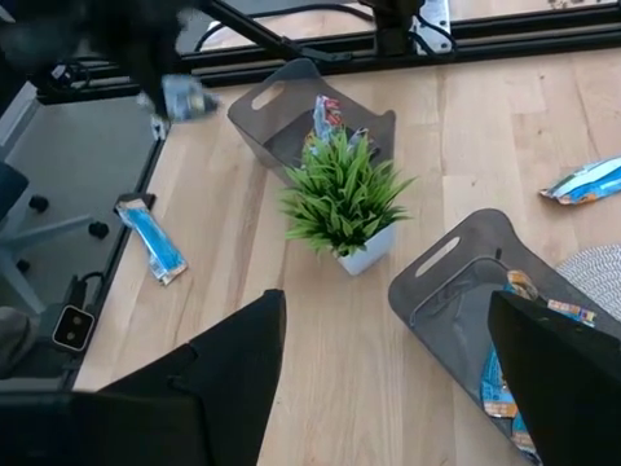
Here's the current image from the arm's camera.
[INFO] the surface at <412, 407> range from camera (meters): 0.391
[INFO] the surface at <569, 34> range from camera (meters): 0.567
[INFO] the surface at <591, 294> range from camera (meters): 0.394
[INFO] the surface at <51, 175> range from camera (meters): 2.083
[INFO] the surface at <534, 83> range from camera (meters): 0.552
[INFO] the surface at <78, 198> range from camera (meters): 1.948
